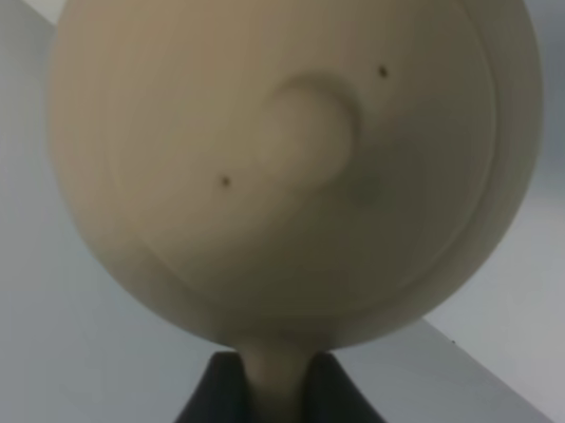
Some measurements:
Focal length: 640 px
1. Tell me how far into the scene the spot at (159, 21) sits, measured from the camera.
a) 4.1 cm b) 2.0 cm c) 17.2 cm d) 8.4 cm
d) 8.4 cm
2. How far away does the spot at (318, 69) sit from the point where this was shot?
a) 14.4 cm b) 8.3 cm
b) 8.3 cm
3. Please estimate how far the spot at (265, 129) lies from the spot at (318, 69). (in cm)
1.0 cm
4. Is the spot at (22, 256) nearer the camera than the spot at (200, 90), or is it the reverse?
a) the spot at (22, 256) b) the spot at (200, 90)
b) the spot at (200, 90)
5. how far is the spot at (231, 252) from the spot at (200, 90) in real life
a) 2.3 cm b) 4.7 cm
a) 2.3 cm
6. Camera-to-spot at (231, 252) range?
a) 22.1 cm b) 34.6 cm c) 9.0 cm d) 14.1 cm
c) 9.0 cm
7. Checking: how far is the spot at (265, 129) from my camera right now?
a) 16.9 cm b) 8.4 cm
b) 8.4 cm
